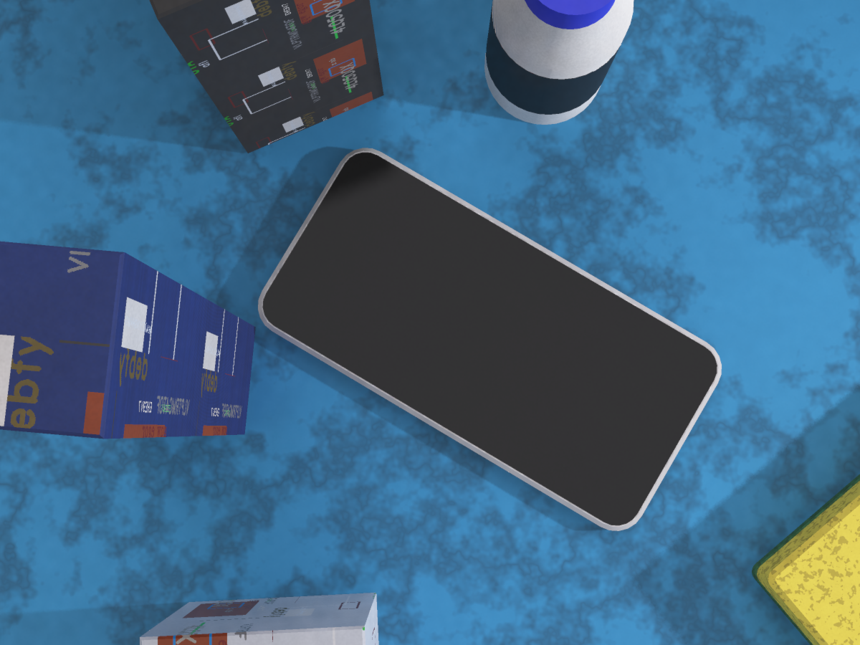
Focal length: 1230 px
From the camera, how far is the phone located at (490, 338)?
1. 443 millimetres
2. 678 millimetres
1.
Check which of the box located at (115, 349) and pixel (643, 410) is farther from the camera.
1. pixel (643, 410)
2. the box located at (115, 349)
1.
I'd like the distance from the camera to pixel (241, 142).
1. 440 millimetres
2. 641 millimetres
1.
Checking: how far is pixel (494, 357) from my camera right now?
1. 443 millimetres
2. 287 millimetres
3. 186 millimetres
1.
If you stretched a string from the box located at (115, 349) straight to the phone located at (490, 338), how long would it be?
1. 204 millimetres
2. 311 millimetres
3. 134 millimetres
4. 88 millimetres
1.
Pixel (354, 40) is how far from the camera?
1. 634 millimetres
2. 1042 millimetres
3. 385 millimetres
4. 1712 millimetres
3.
